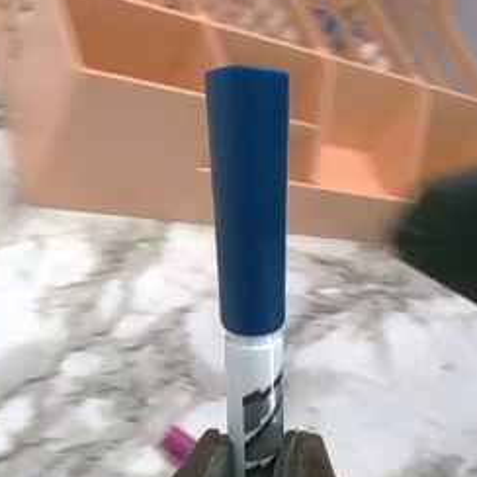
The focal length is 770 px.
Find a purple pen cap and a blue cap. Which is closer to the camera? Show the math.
Purple pen cap: at (174, 436), depth ≈ 34.3 cm
Blue cap: at (247, 98), depth ≈ 10.9 cm
Depths: 10.9 < 34.3
Closer: blue cap
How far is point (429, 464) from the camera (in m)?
0.431
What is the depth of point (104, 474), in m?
0.325
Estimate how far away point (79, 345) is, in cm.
35.5
